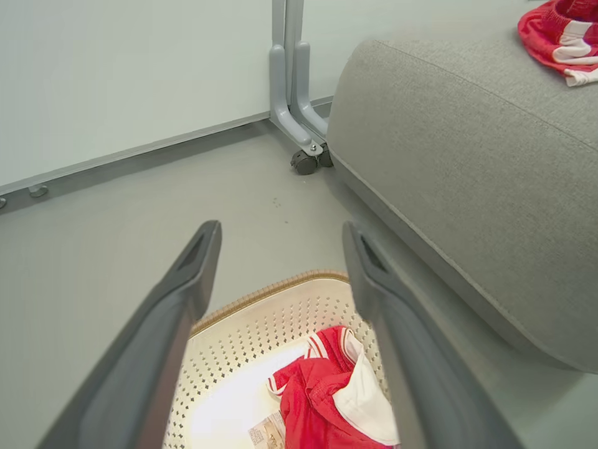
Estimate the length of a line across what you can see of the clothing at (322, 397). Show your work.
Real size ≈ 12.4 cm
Endpoints: (281, 411), (377, 381)
Size in the image = √((377 - 281)² + (411 - 381)²) = 101 px
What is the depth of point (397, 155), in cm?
46.0
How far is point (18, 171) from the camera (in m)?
0.59
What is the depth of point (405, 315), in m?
0.07
